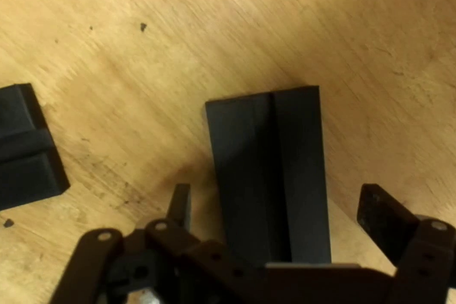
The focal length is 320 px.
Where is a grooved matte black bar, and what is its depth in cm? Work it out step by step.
Position in the image: (265, 127)
Opposite edges: (218, 182), (324, 174)
Apparent size = √((324 − 218)² + (182 − 174)²) = 106 px
True size ≈ 6.2 cm
Depth = focal length × true size / apparent size = 320 × 6.2 / 106 = 18.7 cm
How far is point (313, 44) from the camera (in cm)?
18.2
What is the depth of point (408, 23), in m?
0.183
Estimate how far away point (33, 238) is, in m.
0.197
